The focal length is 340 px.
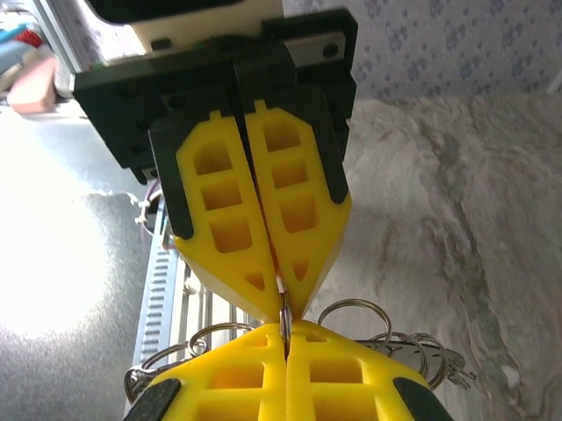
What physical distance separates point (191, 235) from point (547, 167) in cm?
68.3

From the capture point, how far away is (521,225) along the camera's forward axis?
1.652ft

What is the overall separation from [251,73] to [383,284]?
392 millimetres

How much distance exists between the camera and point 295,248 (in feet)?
0.319

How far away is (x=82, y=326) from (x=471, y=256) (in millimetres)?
513

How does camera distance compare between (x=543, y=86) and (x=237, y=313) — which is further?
(x=543, y=86)

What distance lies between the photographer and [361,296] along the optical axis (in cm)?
43.5

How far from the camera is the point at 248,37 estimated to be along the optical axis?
0.418 ft

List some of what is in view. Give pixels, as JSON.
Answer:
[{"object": "keyring", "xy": [283, 307]}]

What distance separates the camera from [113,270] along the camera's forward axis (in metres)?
0.457

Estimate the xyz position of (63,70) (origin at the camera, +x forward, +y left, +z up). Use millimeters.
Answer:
(681, 439, 282)

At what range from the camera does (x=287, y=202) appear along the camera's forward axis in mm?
100

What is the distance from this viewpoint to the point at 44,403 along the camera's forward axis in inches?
14.17

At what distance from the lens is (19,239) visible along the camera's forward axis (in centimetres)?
48.6

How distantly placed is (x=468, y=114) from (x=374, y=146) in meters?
0.223

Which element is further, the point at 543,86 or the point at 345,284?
the point at 543,86

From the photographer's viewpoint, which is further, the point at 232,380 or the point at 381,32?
the point at 381,32

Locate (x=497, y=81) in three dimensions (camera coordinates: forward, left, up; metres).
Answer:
(0.753, -0.478, 0.288)
